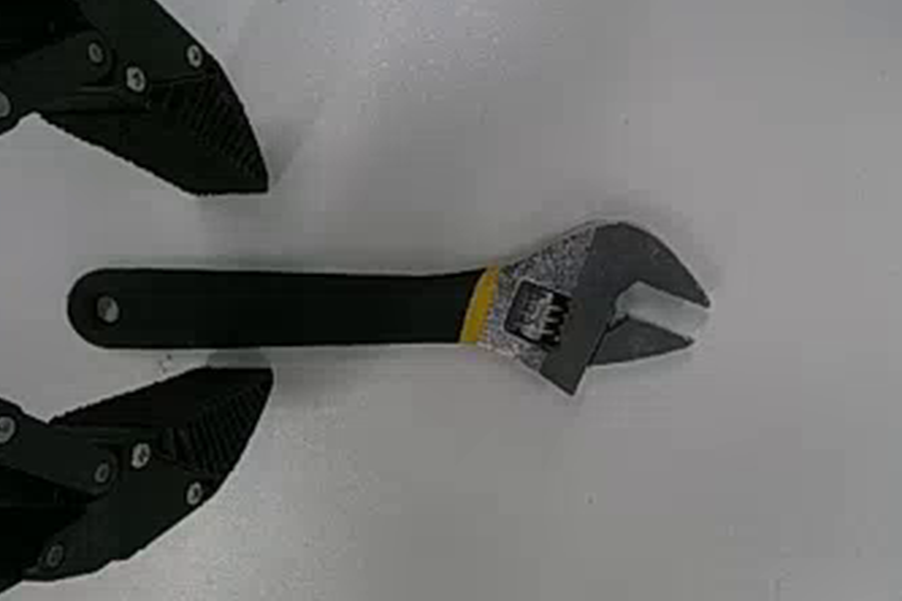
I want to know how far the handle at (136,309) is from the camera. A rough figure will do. 18 cm
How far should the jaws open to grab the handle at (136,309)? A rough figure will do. 2 cm
